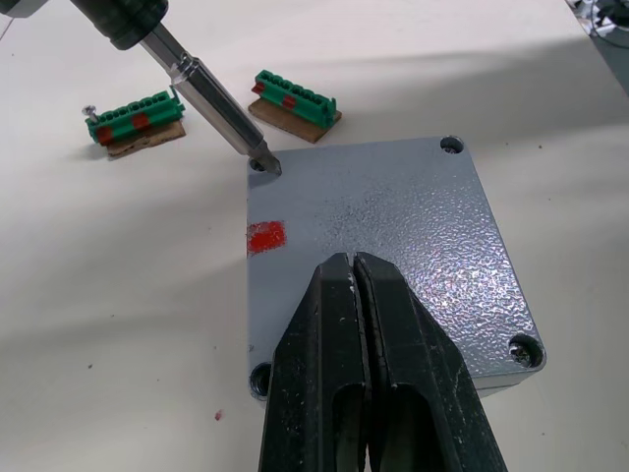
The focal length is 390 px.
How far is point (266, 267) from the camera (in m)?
0.101
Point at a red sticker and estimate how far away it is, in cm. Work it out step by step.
Pixel: (266, 237)
Edges: (247, 240), (285, 233)
Size in the image = √((285 − 247)² + (240 − 233)²) = 39 px
Physical size ≈ 1.1 cm
Distance from the camera = focal length × physical size ÷ size in the image = 390 × 1.1 ÷ 39 = 11.0 cm
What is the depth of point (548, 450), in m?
0.112
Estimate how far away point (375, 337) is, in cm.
6.6
